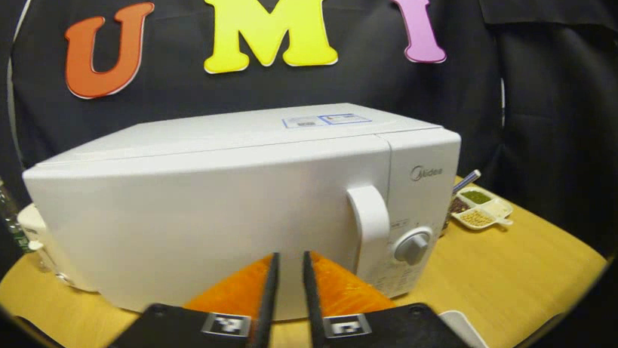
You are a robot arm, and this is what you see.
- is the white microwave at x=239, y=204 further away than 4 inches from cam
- Yes.
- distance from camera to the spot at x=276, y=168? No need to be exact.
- 6 inches.
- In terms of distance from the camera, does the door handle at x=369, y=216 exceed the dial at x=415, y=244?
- No.
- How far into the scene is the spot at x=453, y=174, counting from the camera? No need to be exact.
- 7 inches.
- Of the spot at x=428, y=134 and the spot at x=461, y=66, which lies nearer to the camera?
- The spot at x=428, y=134.
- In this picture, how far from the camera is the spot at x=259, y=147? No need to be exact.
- 6 inches.
